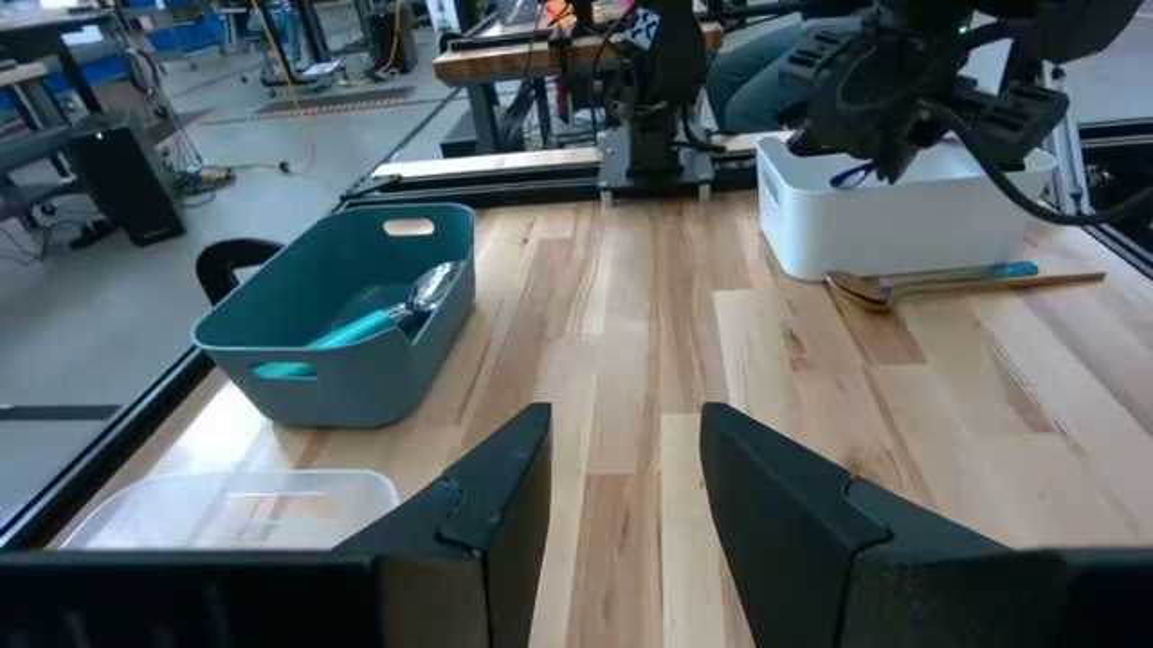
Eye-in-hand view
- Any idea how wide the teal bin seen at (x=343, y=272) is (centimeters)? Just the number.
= 21.7
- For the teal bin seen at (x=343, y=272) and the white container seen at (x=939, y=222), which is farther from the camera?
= teal bin
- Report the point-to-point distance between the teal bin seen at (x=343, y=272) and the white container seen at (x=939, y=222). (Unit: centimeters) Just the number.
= 49.0
